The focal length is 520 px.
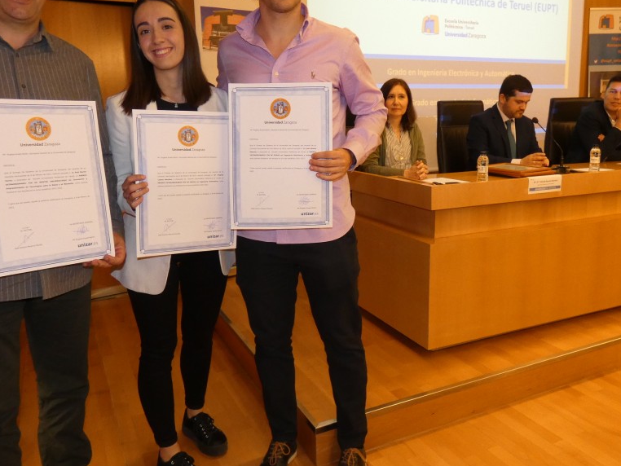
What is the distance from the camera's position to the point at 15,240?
117cm

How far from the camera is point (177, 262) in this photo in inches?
61.1

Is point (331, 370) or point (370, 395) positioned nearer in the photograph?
point (331, 370)

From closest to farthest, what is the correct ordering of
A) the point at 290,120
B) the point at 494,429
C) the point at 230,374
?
the point at 290,120 → the point at 494,429 → the point at 230,374

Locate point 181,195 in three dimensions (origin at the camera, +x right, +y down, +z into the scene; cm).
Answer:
(-35, -10, 143)

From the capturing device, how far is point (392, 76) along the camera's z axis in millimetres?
4718

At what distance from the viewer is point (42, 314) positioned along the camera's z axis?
1.39 meters

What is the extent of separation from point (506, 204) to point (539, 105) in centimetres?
355

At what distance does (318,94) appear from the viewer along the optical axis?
54.2 inches

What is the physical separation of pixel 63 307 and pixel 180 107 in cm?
62

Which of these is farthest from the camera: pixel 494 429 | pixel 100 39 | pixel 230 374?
pixel 100 39

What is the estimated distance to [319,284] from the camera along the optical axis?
156 cm

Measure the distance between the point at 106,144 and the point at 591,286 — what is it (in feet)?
7.75

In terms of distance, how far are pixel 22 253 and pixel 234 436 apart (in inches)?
48.8

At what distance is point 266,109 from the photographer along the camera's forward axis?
1.40m

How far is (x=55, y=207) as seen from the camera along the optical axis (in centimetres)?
122

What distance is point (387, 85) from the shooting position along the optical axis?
11.0ft

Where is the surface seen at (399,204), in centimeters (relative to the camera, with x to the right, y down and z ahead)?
(42, -13, 246)

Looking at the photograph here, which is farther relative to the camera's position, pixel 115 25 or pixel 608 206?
pixel 115 25

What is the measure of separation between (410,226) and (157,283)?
4.21ft

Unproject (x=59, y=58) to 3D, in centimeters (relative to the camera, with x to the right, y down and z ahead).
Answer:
(-63, -44, 132)

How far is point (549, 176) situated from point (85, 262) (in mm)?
1987

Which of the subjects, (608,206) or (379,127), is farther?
(608,206)
